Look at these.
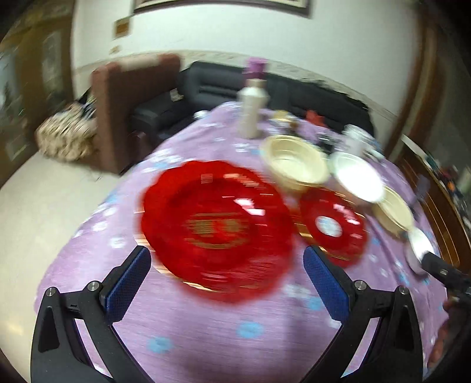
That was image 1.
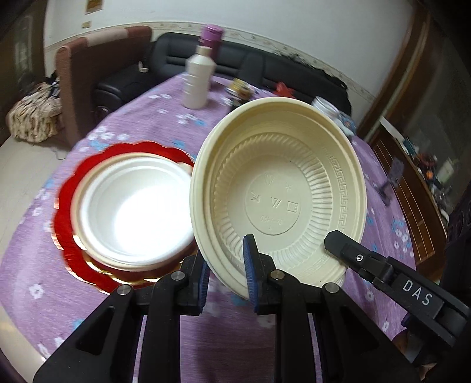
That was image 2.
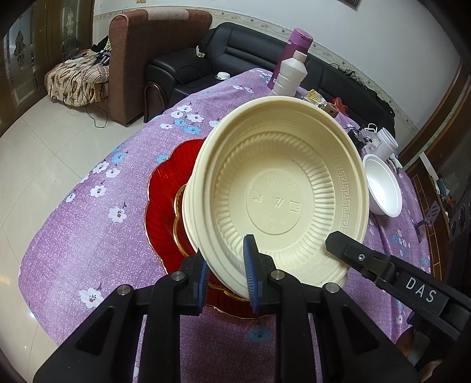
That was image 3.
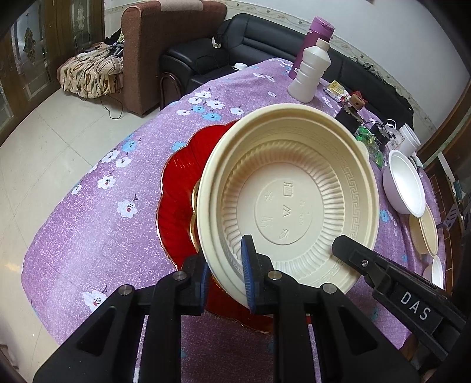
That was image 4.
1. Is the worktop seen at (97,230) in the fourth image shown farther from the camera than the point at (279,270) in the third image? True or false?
true
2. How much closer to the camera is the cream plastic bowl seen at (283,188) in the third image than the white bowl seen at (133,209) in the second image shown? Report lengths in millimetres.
33 mm
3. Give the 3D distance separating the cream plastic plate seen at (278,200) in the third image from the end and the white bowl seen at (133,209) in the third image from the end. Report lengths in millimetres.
155 mm
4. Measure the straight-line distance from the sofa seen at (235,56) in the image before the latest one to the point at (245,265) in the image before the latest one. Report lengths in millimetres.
1584 mm
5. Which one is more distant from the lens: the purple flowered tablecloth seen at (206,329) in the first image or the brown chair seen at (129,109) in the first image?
the brown chair
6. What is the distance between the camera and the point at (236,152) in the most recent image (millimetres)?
112 mm
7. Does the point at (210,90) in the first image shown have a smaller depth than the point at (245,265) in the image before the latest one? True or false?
false
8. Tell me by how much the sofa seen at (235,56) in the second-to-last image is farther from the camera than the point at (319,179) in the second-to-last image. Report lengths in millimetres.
1022 mm
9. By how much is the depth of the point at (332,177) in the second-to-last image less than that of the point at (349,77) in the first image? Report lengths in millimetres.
1029 mm
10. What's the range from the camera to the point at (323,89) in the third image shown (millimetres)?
1111 mm
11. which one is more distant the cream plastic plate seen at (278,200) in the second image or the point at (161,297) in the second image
the cream plastic plate seen at (278,200) in the second image
